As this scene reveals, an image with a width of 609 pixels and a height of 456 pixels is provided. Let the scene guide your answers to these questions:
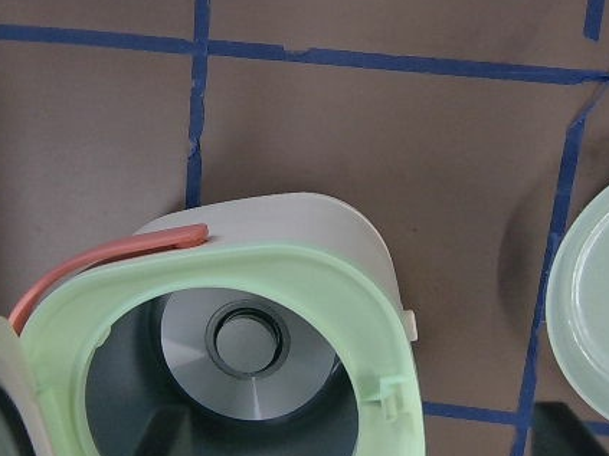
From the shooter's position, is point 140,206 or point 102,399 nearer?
point 102,399

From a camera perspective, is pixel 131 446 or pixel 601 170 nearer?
pixel 131 446

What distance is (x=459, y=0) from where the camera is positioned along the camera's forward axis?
0.403 metres

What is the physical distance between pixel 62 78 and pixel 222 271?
0.236 m

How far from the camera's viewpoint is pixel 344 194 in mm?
447

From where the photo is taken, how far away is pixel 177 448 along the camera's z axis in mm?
139

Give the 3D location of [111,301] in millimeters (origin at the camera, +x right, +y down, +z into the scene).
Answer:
(-84, 32, 293)

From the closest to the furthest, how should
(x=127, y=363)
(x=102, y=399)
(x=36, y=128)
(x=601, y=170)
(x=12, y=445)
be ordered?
(x=12, y=445)
(x=102, y=399)
(x=127, y=363)
(x=601, y=170)
(x=36, y=128)

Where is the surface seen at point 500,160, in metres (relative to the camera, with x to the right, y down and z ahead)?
(0.127, -0.044, 0.429)

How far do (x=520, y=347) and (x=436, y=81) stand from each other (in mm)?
192

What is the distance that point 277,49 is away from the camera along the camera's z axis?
0.424 meters

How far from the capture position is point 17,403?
273mm

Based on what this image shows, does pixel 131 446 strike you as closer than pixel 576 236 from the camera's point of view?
Yes

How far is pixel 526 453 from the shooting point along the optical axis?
48.5cm

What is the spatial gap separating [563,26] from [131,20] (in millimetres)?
274

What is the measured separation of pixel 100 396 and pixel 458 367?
244 mm

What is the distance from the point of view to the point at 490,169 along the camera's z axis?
16.97 inches

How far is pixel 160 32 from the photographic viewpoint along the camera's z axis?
1.405 ft

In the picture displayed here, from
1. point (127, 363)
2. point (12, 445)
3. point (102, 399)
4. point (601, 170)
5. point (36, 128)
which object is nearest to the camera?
point (12, 445)

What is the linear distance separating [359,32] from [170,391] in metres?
0.256

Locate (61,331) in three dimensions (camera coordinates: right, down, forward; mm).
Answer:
(-106, 45, 295)

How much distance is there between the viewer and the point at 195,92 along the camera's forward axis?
1.435 feet

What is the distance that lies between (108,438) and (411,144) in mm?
249
